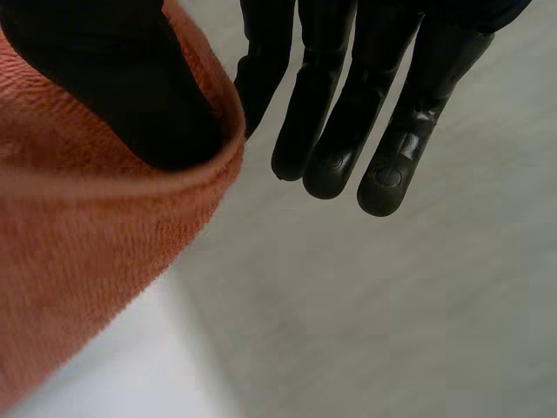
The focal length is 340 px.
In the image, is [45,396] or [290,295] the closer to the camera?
[45,396]

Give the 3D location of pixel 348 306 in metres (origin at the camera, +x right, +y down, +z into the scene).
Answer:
(0.113, 0.155, 0.530)

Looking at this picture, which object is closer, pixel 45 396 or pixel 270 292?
pixel 45 396

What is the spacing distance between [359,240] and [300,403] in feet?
0.914

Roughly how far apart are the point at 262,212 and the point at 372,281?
0.204 m

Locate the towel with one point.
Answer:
(78, 252)

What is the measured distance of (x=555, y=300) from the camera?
0.464 meters

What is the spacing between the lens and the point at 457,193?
495 mm

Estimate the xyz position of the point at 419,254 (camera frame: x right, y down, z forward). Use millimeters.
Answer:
(214, 72, 506)

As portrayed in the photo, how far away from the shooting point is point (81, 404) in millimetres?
329

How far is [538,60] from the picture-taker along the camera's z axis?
47.2 centimetres

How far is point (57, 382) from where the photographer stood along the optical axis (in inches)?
12.58

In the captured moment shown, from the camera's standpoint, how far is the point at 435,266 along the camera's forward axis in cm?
50.1

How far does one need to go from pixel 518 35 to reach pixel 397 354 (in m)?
0.492

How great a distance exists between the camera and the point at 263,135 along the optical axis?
56.5cm

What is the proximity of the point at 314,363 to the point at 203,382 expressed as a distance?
174 millimetres

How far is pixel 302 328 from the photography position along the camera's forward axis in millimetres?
547
